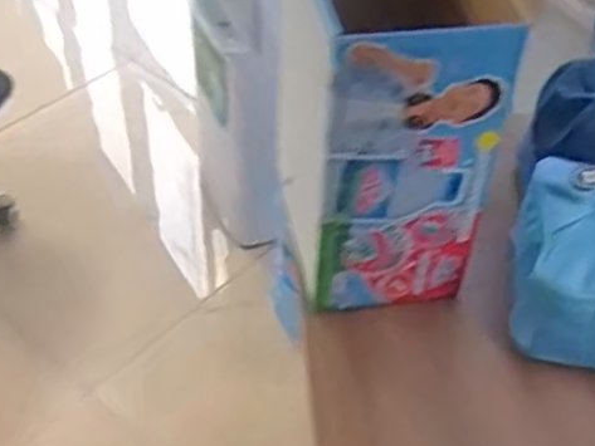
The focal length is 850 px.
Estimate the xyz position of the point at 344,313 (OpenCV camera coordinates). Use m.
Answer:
(0.052, 0.100, 0.942)

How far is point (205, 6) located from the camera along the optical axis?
5.646 ft

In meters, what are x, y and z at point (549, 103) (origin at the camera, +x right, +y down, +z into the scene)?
(0.300, -0.142, 1.002)

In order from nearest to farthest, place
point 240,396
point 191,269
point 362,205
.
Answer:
point 362,205
point 240,396
point 191,269

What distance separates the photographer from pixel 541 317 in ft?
2.872

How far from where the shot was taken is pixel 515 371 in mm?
916

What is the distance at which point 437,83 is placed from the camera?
0.740 m

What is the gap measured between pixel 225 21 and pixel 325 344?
971 mm

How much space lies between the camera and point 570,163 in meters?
0.939

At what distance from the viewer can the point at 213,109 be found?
1.827 metres

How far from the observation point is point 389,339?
91.0 cm

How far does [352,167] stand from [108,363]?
3.786 ft

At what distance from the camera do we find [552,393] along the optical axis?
90.6 cm

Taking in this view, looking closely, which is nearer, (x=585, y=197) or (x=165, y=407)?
(x=585, y=197)

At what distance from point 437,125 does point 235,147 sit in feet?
3.709

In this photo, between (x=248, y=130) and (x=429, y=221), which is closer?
(x=429, y=221)

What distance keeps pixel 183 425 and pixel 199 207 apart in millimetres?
649

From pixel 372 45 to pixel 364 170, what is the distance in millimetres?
137

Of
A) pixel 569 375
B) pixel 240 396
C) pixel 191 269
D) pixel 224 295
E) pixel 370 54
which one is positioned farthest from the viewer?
pixel 191 269

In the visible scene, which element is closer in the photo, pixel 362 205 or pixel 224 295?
pixel 362 205

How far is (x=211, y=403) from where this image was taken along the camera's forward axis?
67.14 inches

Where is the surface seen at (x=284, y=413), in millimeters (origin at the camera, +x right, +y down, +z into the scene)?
(-24, 372, 1660)

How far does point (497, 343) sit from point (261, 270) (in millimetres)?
1021
